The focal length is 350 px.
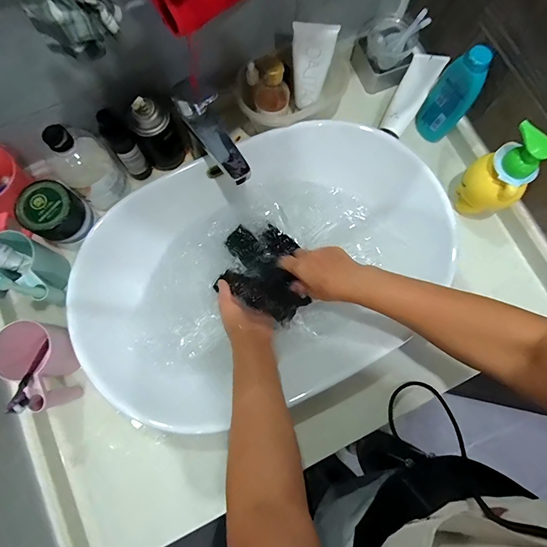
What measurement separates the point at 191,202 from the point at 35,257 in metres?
0.248

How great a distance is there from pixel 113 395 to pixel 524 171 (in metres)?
0.635

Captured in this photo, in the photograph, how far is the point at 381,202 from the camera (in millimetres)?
598

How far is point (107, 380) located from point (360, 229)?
46.5 cm

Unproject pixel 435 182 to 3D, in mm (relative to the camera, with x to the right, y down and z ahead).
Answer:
(251, -141, 546)

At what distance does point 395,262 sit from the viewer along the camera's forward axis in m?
0.601

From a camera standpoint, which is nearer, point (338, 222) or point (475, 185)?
point (475, 185)

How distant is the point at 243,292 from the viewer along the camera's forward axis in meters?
0.572

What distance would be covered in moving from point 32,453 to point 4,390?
0.092 meters

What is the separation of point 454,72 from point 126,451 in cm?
73.4

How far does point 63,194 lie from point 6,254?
0.109 meters

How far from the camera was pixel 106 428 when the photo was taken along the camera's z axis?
0.521m

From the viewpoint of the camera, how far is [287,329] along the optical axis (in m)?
0.567

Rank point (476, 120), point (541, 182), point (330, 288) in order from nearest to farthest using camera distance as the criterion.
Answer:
point (330, 288), point (541, 182), point (476, 120)

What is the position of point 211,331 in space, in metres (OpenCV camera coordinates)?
(-0.104, 0.098, 0.595)

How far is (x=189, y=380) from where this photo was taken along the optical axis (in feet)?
1.763

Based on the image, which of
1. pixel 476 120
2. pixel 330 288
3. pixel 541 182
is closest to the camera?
pixel 330 288

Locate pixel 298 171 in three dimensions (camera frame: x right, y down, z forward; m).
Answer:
(0.044, -0.176, 0.609)

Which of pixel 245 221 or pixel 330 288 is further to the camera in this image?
pixel 245 221

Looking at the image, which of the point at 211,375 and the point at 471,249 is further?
the point at 471,249

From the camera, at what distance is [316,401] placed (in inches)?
21.24

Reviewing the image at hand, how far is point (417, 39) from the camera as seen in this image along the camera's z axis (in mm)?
608

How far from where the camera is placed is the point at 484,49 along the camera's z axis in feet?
1.541
